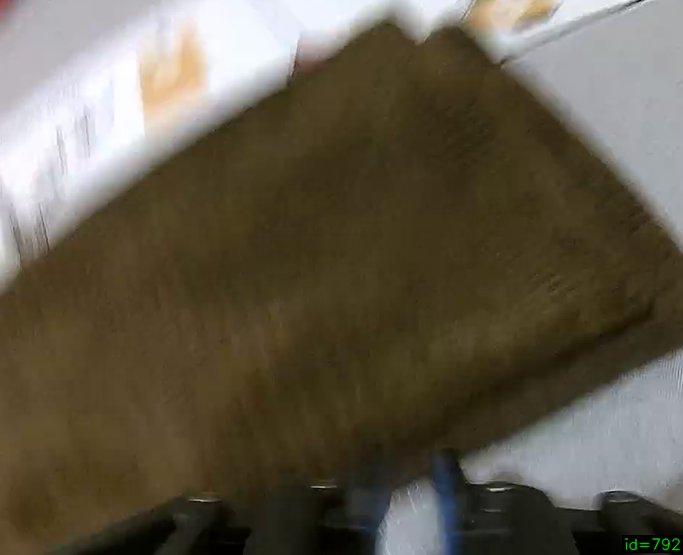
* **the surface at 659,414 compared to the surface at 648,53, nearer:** the surface at 659,414
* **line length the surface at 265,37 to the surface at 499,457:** 342 millimeters
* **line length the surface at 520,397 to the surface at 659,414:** 56 millimeters
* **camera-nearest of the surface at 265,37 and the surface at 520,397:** the surface at 520,397
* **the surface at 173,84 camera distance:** 403 millimeters
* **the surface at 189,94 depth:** 385 millimeters
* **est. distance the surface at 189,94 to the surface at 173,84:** 32 millimeters
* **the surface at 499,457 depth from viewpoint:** 195 millimeters
